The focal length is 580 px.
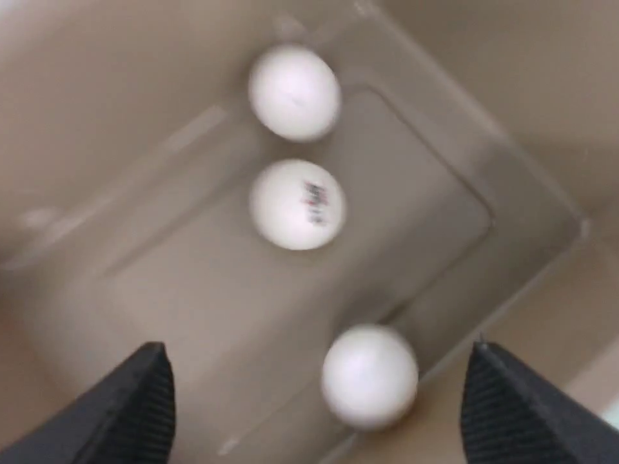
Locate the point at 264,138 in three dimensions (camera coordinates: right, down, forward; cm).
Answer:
(-2.2, -4.6, 28.5)

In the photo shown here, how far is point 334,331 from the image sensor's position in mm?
260

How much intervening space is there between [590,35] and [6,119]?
0.22m

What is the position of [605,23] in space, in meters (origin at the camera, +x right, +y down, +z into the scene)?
(0.108, -0.076, 0.216)

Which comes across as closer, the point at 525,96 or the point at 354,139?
the point at 525,96

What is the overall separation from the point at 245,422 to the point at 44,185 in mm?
129

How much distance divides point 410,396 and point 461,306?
2.02 inches

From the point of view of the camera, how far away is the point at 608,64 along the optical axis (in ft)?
0.74

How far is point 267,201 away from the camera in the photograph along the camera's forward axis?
23.8cm

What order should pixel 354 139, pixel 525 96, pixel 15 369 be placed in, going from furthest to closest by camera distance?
1. pixel 354 139
2. pixel 525 96
3. pixel 15 369

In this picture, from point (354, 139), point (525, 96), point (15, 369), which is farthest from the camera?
point (354, 139)

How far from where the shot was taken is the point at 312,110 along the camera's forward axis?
0.25 metres

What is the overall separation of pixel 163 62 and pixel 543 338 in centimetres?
18.6

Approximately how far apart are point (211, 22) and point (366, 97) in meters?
0.09

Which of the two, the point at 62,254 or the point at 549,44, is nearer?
the point at 549,44

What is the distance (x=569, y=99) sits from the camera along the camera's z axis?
24.8cm

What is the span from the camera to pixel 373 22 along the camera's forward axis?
0.30 metres

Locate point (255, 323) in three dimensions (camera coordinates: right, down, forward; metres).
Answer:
(-0.024, 0.041, 0.260)

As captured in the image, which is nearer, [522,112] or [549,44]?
[549,44]

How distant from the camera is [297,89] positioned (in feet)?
0.82

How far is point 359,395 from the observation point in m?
0.23

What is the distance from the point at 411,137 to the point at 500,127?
44 millimetres

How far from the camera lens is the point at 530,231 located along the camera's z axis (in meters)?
0.28
